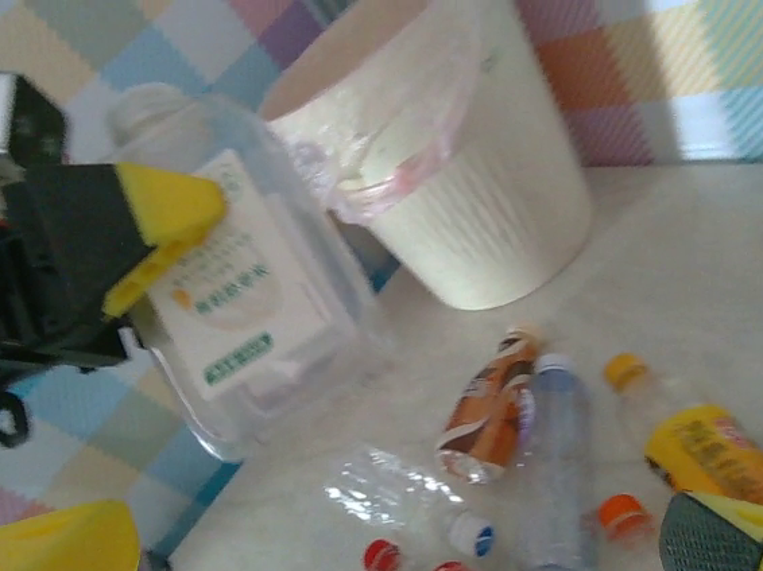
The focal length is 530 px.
(1) If the camera rolled a full turn around its lens axis, which side of the image would the bin at (504, 202) be on, right or left?
Solution: Right.
(2) If the gripper pulled the brown-labelled bottle at (488, 404) sideways toward itself, which way would the brown-labelled bottle at (488, 404) slide, left or right, from the camera's view?
Solution: Left.
